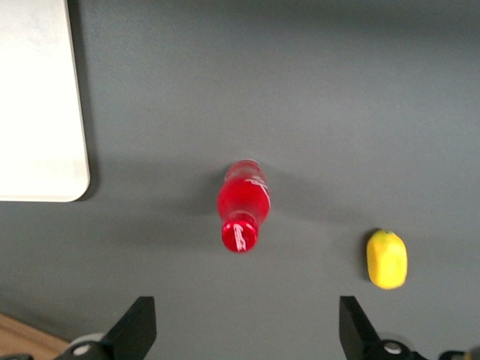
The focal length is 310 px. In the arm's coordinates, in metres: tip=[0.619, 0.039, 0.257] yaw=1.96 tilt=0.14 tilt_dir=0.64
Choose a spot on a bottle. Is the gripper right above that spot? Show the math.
Bottle: pixel (241, 205)
Going straight down, the gripper lands at: (246, 239)
Gap right in the image ≈ -0.004 m
Gap up in the image ≈ 0.019 m
Image right, in the arm's axes = (cos(yaw), sin(yaw)) = (cos(1.96), sin(1.96)) = (-0.379, 0.925)
Image up, in the arm's axes = (-sin(yaw), cos(yaw)) = (-0.925, -0.379)
Move = gap right × image right + gap up × image up = -0.004 × (-0.379, 0.925) + 0.019 × (-0.925, -0.379) = (-0.016, -0.011) m
Target = tip + move = (0.619, 0.039) + (-0.016, -0.011) = (0.603, 0.028) m
Length of the move = √((-0.016)² + (-0.011)²) = 0.019 m
Lined up (within 0.02 m)? 0.019 < 0.02, so yes
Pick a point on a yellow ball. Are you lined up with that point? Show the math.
Yellow ball: pixel (387, 258)
Going straight down, the gripper lands at: (246, 239)
Gap right in the image ≈ 0.172 m
Gap up in the image ≈ -0.092 m
Image right, in the arm's axes = (cos(yaw), sin(yaw)) = (cos(1.96), sin(1.96)) = (-0.379, 0.925)
Image up, in the arm's axes = (-sin(yaw), cos(yaw)) = (-0.925, -0.379)
Move = gap right × image right + gap up × image up = 0.172 × (-0.379, 0.925) + (-0.092) × (-0.925, -0.379) = (0.020, 0.194) m
Target = tip + move = (0.619, 0.039) + (0.020, 0.194) = (0.639, 0.233) m
Length of the move = √(0.020² + 0.194²) = 0.195 m
Lined up (within 0.02 m)? 0.195 ≥ 0.02, so no
